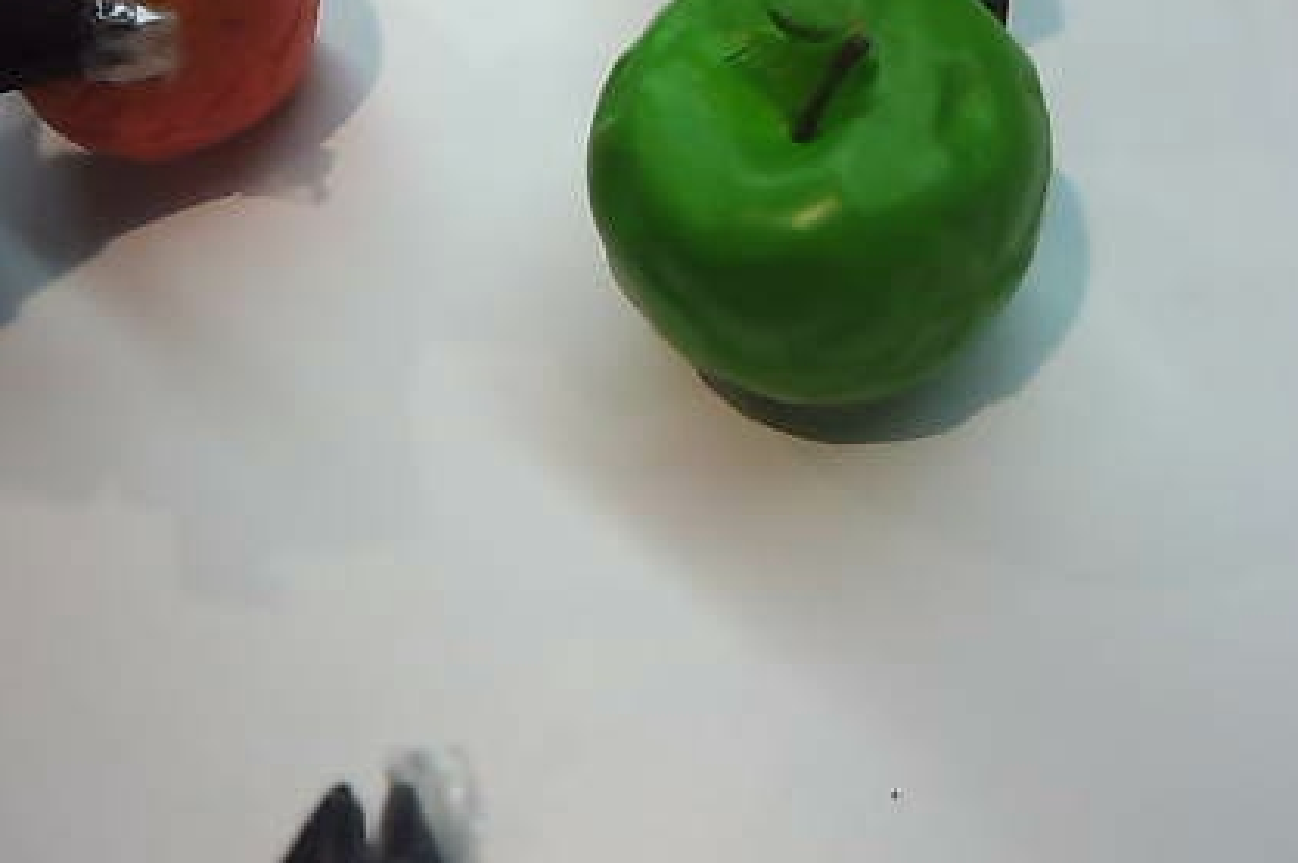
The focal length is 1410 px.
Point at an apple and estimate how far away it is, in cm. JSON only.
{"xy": [821, 141], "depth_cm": 22.8}
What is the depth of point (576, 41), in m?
0.332
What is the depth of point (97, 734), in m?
0.285
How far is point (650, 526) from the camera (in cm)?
27.5
